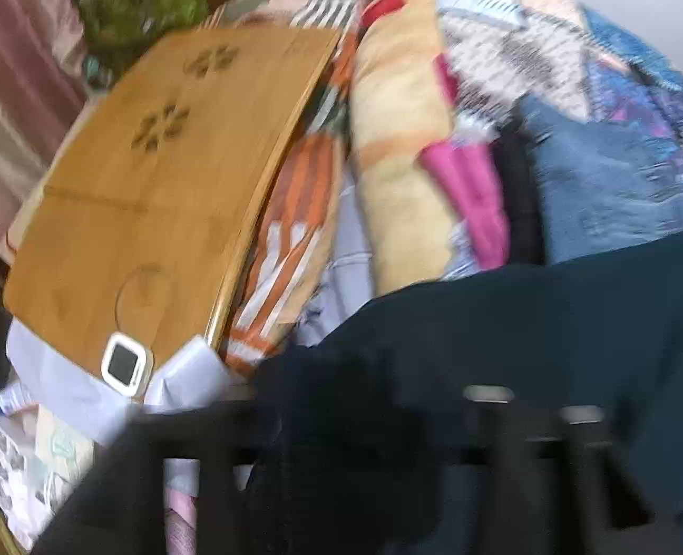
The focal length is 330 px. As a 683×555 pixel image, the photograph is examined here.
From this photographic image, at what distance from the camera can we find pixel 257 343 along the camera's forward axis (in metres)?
0.259

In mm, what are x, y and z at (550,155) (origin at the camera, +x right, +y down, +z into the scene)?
(159, -91, 196)

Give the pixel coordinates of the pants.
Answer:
[571,333]

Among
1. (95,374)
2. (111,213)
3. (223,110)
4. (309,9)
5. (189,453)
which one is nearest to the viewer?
(189,453)

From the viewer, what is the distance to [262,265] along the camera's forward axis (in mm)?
276

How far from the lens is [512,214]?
0.209m

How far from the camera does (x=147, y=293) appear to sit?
22.7cm

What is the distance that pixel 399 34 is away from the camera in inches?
12.37

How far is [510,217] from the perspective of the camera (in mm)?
210

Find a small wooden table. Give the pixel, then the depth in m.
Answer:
[149,185], 0.262 m

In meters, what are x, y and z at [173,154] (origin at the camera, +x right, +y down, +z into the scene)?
(-0.170, -0.119, 0.275)

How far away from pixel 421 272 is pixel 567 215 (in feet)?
0.368

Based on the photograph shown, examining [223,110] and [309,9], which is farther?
[309,9]

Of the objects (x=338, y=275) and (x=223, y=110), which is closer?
(x=338, y=275)

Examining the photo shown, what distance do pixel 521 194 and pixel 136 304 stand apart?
0.310m

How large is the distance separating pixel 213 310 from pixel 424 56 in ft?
1.068

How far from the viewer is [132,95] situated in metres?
0.317

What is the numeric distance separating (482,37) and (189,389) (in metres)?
0.458

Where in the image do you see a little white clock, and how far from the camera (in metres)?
(125, 364), 0.195 metres

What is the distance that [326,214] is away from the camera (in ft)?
0.962
